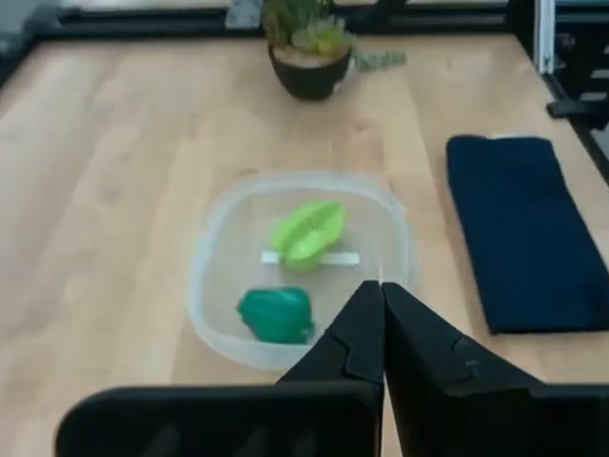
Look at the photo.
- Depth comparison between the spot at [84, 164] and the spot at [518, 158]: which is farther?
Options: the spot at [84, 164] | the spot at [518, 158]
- the spot at [84, 164]
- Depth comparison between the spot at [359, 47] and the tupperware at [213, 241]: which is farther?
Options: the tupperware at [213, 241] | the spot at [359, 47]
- the spot at [359, 47]
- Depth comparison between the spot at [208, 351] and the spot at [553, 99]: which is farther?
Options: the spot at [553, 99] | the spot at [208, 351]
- the spot at [553, 99]
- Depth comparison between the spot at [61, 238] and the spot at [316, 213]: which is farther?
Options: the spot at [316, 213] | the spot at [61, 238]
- the spot at [61, 238]
